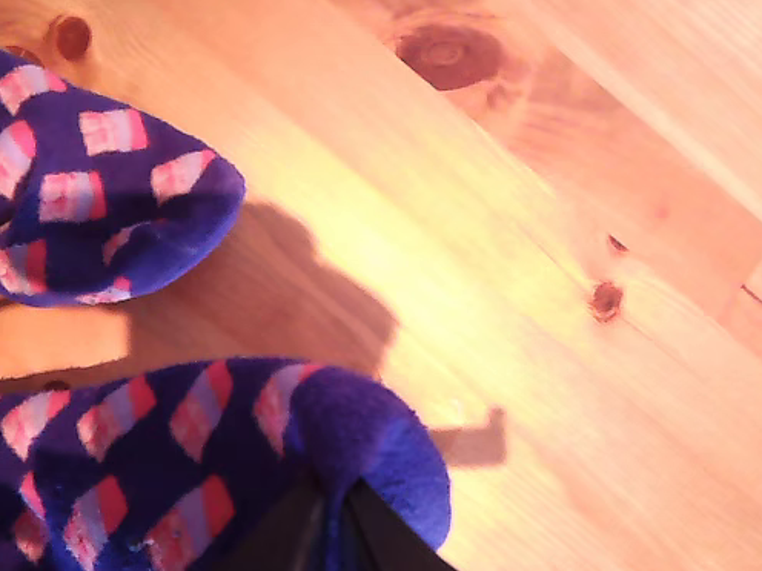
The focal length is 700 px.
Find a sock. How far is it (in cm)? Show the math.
Pixel: (62, 195)
Edge pixels: (5, 294), (37, 66)
Apparent span = √((37 - 5)² + (294 - 66)²) = 230 px
Real span ≈ 7.2 cm
Depth = focal length × real span / apparent span = 700 × 7.2 / 230 = 21.9 cm
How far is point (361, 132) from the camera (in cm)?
26.3
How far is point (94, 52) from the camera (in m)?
0.252
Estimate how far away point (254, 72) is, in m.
0.260
